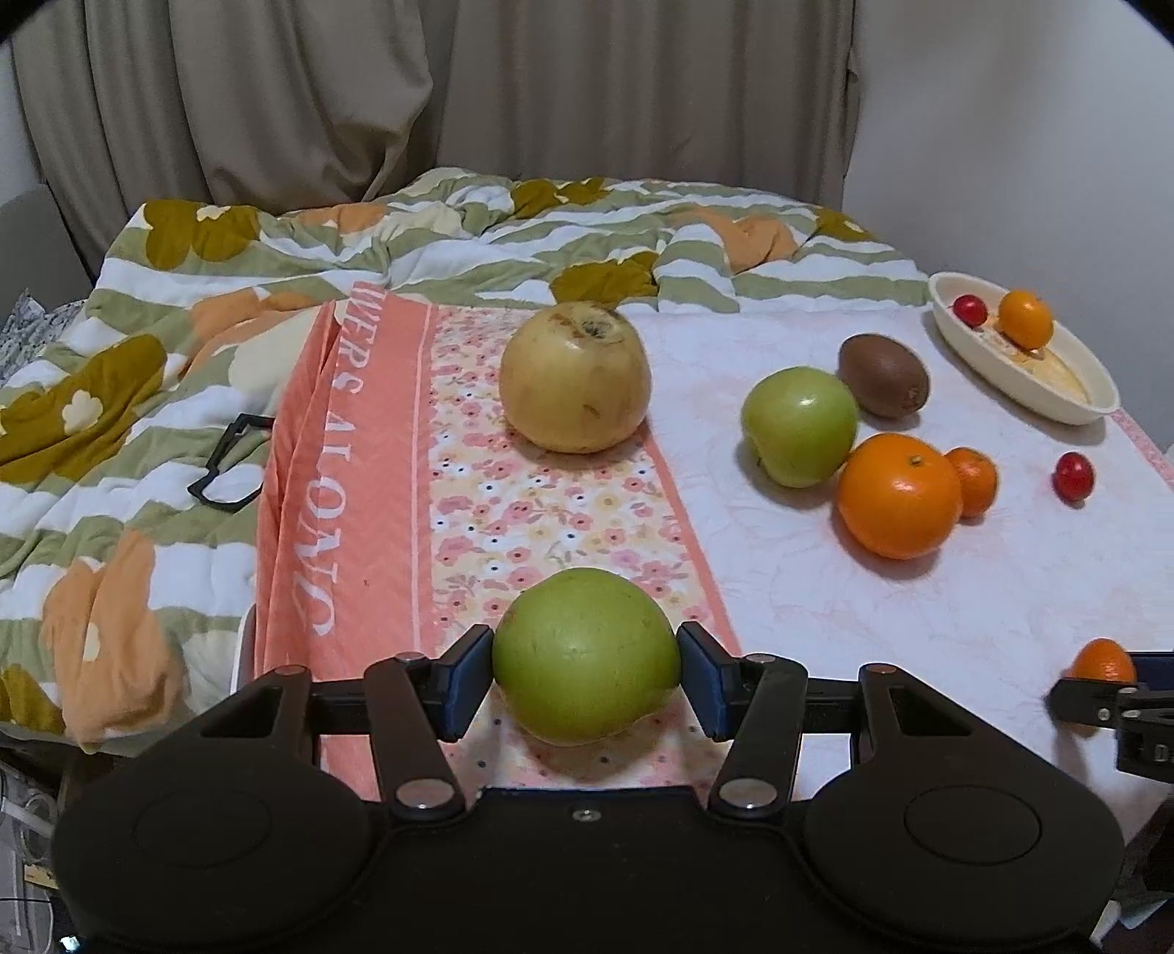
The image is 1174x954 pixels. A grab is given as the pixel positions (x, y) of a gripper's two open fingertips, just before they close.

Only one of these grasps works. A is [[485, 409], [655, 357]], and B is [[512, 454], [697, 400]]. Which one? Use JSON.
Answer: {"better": "A", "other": "slips"}

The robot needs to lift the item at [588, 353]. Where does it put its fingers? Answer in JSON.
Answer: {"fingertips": [[482, 388], [665, 378]]}

